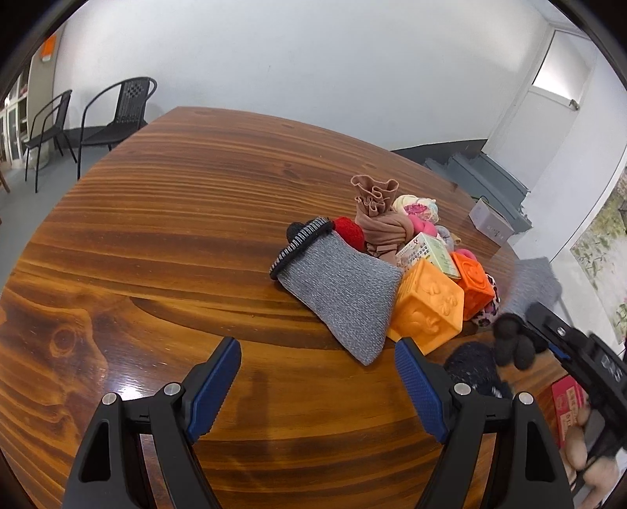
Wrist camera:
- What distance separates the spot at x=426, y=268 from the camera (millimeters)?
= 189
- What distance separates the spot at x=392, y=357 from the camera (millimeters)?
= 184
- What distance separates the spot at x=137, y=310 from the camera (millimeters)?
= 137
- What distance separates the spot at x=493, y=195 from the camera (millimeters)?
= 1255
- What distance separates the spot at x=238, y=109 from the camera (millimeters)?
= 1384
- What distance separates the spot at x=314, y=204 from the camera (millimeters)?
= 293
